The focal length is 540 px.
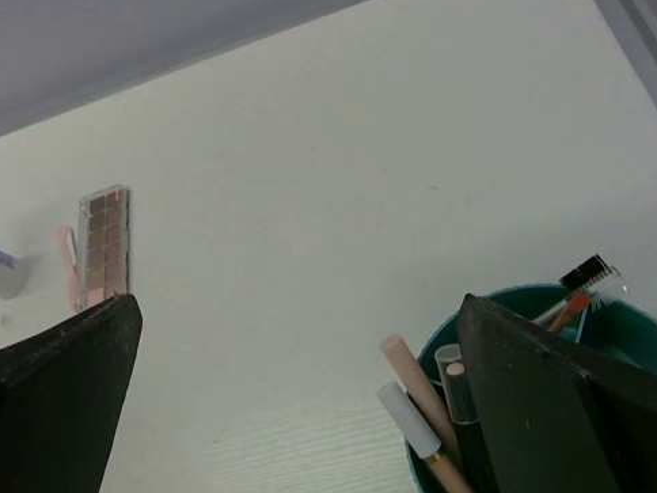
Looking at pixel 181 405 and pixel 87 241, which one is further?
pixel 87 241

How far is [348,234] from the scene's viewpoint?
451 mm

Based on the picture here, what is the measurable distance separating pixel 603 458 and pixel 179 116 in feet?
1.805

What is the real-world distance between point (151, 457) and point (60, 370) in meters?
0.360

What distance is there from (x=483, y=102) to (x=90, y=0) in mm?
413

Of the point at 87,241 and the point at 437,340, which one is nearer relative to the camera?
the point at 437,340

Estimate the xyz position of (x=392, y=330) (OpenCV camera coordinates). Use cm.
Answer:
(4.8, 6.3, 40.7)

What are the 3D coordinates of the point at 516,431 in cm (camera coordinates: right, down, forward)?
(3.8, 3.7, 11.2)

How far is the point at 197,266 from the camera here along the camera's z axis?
0.479 meters

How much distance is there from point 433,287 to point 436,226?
0.052 metres

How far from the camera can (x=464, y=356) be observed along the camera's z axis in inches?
5.73

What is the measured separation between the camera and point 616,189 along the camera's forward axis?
0.404 m

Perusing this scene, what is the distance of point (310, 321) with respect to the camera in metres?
0.428

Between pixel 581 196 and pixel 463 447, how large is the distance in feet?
0.745

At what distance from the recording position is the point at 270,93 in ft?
1.773

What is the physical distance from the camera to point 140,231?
20.24 inches

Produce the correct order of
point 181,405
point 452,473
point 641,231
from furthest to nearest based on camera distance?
point 181,405, point 641,231, point 452,473

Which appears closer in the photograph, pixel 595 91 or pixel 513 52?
pixel 595 91

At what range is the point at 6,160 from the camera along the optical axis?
0.618 metres

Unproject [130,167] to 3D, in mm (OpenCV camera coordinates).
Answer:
(-210, -84, 554)

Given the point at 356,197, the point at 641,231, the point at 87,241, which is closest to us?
the point at 641,231

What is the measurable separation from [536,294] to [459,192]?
15.4 cm

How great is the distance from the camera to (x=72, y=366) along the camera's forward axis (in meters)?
0.105
